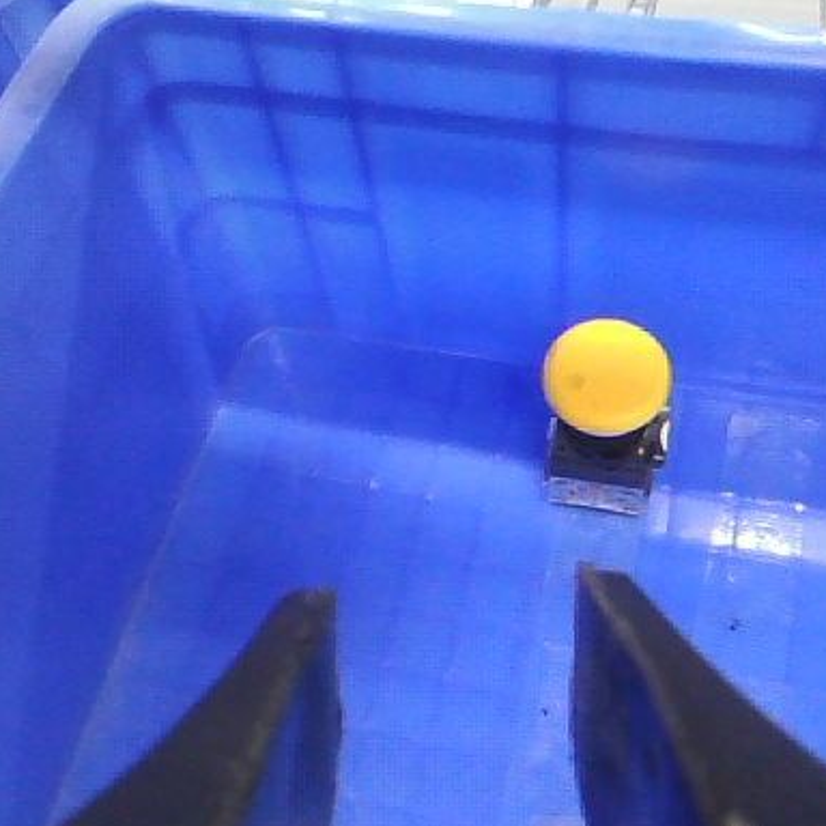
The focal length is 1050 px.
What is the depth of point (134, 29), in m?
0.298
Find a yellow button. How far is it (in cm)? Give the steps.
Pixel: (605, 373)
Edges: (543, 377), (672, 377)
Span in pixels = 672 - 543 = 129 px
Physical span ≈ 3.7 cm
Depth = focal length · physical span / span in pixels = 1050 · 3.7 / 129 = 30.1 cm
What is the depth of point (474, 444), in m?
0.386
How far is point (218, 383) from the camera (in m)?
0.402
